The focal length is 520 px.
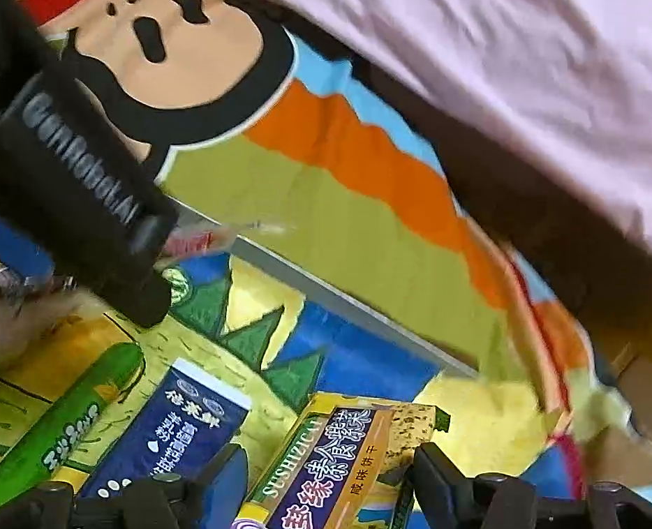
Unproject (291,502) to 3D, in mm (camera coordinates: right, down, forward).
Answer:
(-9, 61, 124)

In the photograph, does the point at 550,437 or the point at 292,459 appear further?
the point at 550,437

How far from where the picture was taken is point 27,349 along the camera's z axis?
19.5 centimetres

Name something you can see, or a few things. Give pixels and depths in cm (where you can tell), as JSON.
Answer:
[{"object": "long green stick packet", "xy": [59, 428], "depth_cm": 17.4}, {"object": "purple label band", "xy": [331, 490]}]

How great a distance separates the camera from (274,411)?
0.257 metres

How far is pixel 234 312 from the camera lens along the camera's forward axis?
307mm

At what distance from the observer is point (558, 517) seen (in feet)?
0.255

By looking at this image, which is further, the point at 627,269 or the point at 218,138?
the point at 627,269

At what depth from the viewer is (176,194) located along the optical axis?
0.343 metres

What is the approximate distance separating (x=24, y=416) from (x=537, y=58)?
491 millimetres

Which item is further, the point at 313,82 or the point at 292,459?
the point at 313,82

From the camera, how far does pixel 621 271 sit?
588mm

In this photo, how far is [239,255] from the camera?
0.318 metres

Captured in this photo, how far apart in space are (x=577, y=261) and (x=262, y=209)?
0.513 metres

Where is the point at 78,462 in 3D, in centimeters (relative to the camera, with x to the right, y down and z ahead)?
(-9.8, 7.5, 17.7)

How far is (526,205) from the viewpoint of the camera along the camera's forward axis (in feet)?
2.373

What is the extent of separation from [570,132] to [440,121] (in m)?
0.136

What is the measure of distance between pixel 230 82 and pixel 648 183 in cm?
39.6
